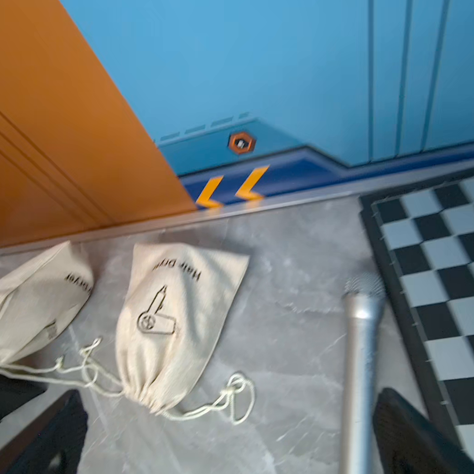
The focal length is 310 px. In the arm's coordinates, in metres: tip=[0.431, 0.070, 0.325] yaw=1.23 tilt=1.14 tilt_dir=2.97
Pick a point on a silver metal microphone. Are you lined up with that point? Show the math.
Silver metal microphone: at (364, 291)
Spot straight below the gripper: (330, 457)
Offset right in the image ~ 0.071 m
Offset up in the image ~ 0.147 m
Image right, in the arm's axes = (cos(yaw), sin(yaw)) = (cos(1.23), sin(1.23)) = (0.334, 0.942)
Image up, in the arm's axes = (-sin(yaw), cos(yaw)) = (-0.942, 0.334)
Move = offset right * image right + offset up * image up = 0.071 * (0.334, 0.942) + 0.147 * (-0.942, 0.334) = (-0.115, 0.116) m
Target = tip + move = (0.431, 0.070) + (-0.115, 0.116) = (0.316, 0.186) m
Length of the move = sqrt((-0.115)**2 + 0.116**2) = 0.163 m
Lined up (within 0.02 m)? 0.163 >= 0.02, so no
